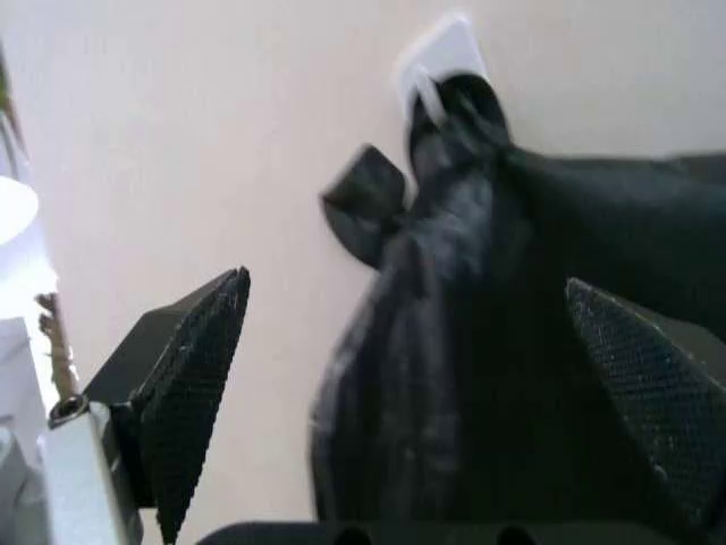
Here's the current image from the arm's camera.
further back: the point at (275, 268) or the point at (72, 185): The point at (72, 185)
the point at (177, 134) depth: 0.352 m
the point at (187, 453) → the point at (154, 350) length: 0.019 m
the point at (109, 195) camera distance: 0.419 m
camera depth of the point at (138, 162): 0.387 m
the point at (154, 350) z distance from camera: 0.081 m
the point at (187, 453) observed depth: 0.084 m
